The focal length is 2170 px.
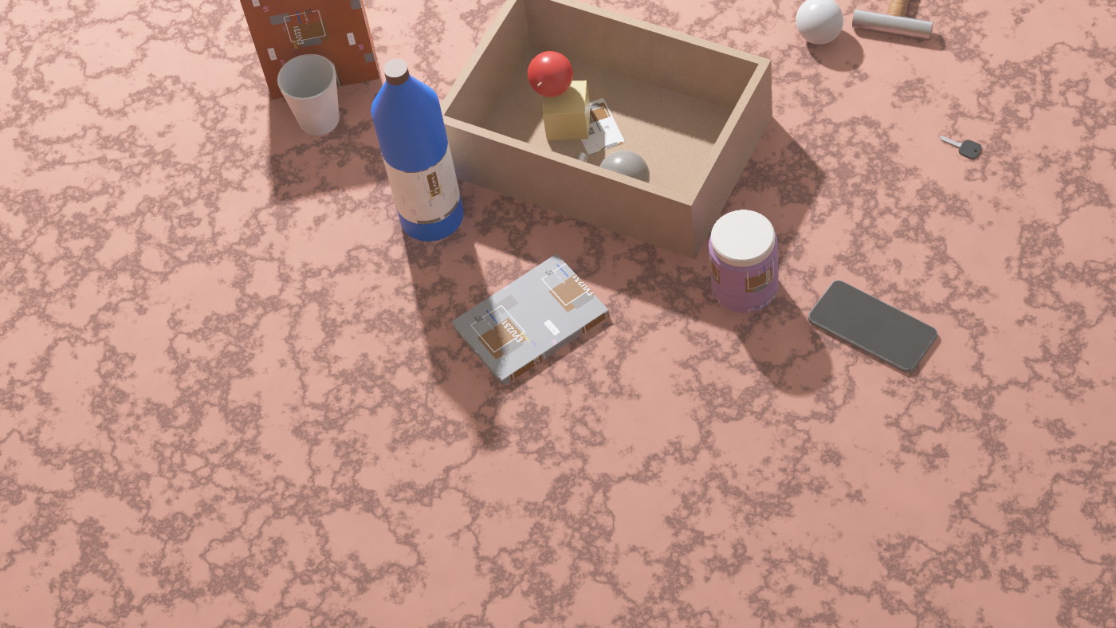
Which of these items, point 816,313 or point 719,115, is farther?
point 719,115

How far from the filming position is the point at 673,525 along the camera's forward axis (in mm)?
2655

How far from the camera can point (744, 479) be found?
2.681 m

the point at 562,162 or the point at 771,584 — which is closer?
the point at 771,584

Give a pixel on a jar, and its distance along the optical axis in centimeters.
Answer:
(744, 261), 271.9 centimeters

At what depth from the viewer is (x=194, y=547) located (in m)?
2.702

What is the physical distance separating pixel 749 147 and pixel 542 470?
55.2 cm

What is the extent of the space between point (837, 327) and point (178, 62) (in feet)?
3.459

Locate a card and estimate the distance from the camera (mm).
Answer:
(601, 128), 3002 mm

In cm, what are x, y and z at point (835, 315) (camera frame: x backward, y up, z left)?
(-279.1, -0.2, -35.7)

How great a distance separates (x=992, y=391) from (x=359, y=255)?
0.859 m

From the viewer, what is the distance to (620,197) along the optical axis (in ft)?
9.288

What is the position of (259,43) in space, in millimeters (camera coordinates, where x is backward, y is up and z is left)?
(-2993, 374, 412)

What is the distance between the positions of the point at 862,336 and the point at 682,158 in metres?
0.379

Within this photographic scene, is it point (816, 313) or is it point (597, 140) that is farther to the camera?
point (597, 140)

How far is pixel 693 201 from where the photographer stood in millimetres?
2775

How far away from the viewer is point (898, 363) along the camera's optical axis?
274.2cm

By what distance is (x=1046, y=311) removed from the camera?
9.099 feet

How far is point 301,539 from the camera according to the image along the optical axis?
2695 mm
